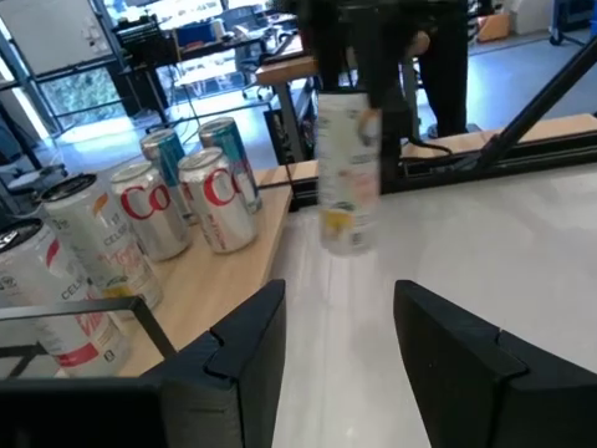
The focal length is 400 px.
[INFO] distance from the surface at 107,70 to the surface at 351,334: 412 centimeters
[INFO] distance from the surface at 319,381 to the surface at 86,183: 29 centimeters
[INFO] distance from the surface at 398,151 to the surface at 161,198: 35 centimeters
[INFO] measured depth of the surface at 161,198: 50 centimeters
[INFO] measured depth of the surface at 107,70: 376 centimeters
